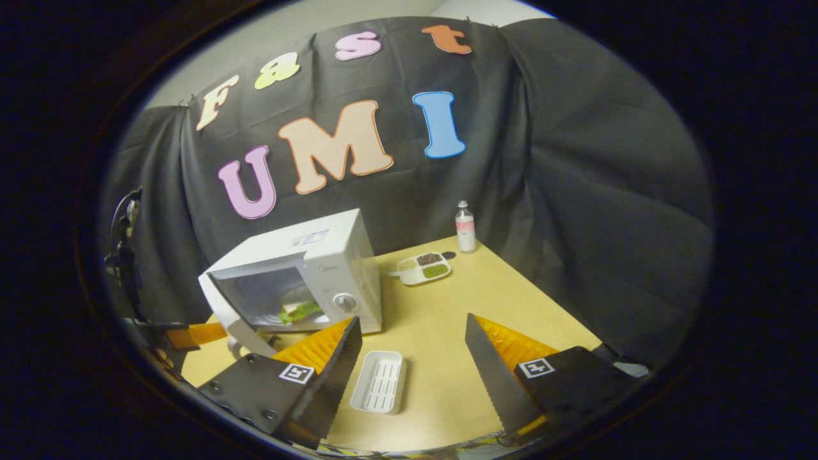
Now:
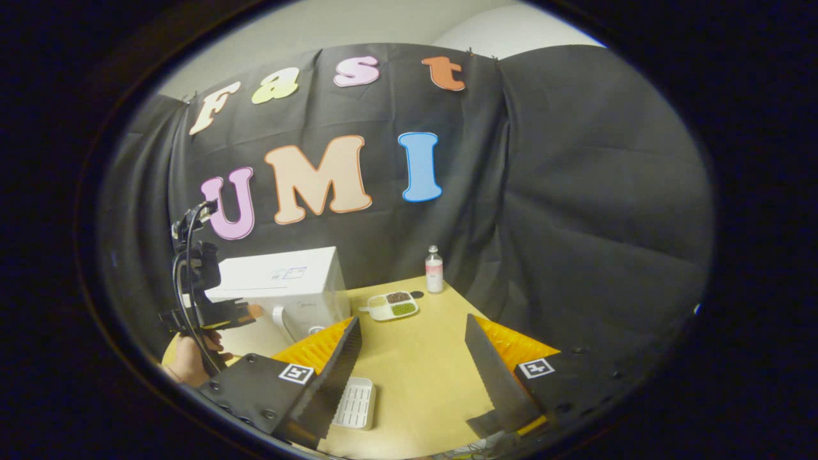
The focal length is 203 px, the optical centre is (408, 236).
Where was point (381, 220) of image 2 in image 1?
[405, 179]
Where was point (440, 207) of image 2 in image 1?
[466, 162]
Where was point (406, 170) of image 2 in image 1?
[425, 128]
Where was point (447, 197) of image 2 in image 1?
[471, 152]
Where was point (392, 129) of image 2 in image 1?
[404, 91]
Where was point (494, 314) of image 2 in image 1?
[530, 275]
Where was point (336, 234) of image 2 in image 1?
[360, 198]
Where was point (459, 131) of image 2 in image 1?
[475, 91]
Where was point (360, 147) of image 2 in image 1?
[374, 110]
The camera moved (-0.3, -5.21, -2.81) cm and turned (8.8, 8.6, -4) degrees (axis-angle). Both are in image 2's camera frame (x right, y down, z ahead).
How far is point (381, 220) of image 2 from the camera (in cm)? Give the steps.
Same point in image 1: (405, 179)
Lens distortion: too large to triangulate
Depth ≈ 73.9 cm
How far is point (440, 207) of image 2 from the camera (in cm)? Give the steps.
Same point in image 1: (466, 162)
Lens distortion: too large to triangulate
Depth ≈ 78.5 cm
